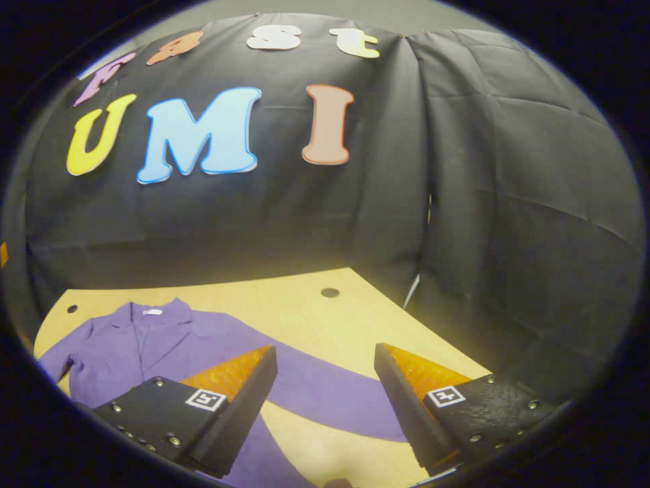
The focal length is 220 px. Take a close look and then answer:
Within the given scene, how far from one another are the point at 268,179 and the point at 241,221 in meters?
0.151

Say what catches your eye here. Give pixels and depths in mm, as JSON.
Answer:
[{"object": "purple collared garment", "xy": [160, 346], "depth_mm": 259}, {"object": "light wooden table", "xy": [309, 318], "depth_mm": 437}]

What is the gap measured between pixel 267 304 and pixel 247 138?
19.49 inches

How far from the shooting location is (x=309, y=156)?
22.87 inches

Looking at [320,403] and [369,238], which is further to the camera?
[369,238]

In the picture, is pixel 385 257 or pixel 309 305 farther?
pixel 385 257

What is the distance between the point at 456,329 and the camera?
21.99 inches

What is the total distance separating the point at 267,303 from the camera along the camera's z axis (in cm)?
48.4

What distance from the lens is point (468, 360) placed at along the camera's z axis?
282 millimetres

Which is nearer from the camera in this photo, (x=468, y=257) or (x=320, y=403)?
(x=320, y=403)

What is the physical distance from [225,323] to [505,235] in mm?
711

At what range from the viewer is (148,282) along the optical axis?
0.506 meters

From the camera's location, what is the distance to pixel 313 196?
0.628 m

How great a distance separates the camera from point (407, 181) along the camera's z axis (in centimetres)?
64.9

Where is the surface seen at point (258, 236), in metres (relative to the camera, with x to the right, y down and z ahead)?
(-0.190, -0.026, 0.596)

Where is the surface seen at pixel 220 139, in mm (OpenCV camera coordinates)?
(-280, -321, 472)

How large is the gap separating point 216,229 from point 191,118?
0.387 m

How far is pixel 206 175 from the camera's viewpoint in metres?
0.494
